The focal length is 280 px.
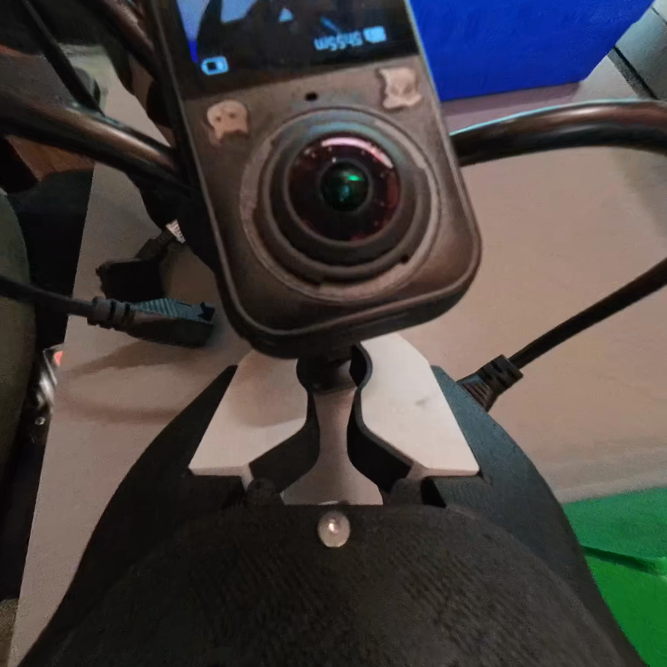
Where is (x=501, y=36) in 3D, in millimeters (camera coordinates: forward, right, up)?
(256, 154, 272)

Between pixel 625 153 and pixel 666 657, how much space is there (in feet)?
1.32

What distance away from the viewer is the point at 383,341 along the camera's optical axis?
107 mm

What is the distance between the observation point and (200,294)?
8.69 inches

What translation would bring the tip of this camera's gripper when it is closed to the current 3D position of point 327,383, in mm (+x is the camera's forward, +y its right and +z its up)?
(40, -4, -40)

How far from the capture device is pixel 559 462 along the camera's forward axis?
0.19 metres

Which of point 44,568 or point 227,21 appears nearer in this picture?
point 227,21

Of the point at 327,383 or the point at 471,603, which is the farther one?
the point at 327,383

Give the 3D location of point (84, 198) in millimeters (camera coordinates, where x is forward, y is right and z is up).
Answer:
(277, -246, 133)

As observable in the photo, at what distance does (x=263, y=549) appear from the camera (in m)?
0.05

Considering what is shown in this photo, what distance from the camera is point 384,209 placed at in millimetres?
43

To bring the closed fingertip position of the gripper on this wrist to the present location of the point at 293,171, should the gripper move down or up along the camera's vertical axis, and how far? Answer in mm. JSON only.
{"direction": "up", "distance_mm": 16}

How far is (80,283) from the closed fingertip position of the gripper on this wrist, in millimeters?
216

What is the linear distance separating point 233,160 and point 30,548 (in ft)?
0.83

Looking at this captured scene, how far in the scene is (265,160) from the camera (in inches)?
1.67

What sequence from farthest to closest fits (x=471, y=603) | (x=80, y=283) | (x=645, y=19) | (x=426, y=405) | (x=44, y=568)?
(x=645, y=19) > (x=80, y=283) > (x=44, y=568) > (x=426, y=405) > (x=471, y=603)

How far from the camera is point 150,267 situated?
0.20 metres

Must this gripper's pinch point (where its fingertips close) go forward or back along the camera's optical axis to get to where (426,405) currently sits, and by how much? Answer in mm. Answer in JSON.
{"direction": "back", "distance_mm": 65}

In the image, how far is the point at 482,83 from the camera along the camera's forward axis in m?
0.30

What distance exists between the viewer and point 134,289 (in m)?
0.20

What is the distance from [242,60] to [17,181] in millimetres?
549

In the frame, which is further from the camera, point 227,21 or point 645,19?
point 645,19

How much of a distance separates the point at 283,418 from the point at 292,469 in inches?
0.51

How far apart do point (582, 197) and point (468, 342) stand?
0.646 ft

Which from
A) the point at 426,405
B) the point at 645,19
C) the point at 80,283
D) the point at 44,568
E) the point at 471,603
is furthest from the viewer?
the point at 645,19

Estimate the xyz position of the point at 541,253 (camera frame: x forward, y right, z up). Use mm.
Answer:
(243, 181, 70)

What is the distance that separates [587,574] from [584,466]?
0.627ft
